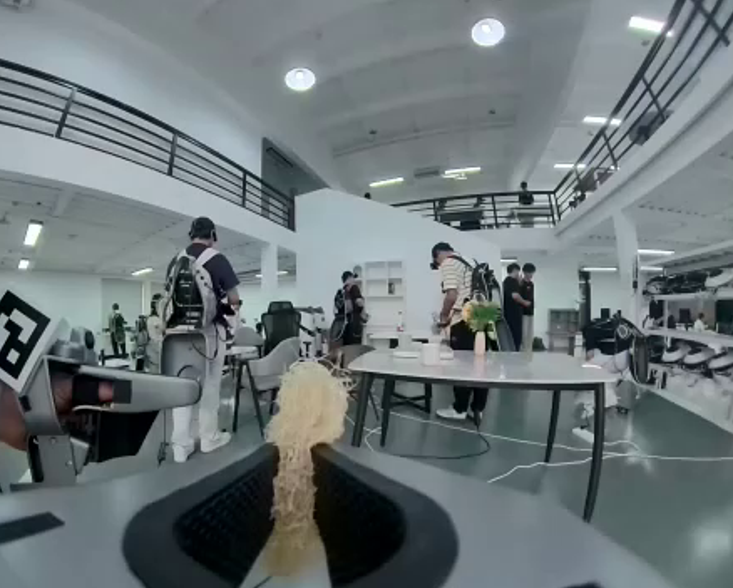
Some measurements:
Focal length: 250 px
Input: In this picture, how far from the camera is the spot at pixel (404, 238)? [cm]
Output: 454.6 cm
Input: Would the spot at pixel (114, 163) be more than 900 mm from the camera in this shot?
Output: Yes
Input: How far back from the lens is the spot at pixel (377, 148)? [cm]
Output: 662.1 cm
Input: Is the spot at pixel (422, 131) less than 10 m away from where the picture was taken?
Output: Yes
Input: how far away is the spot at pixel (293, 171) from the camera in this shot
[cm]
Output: 560.2 cm
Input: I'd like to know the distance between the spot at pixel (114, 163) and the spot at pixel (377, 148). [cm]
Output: 620.9 cm
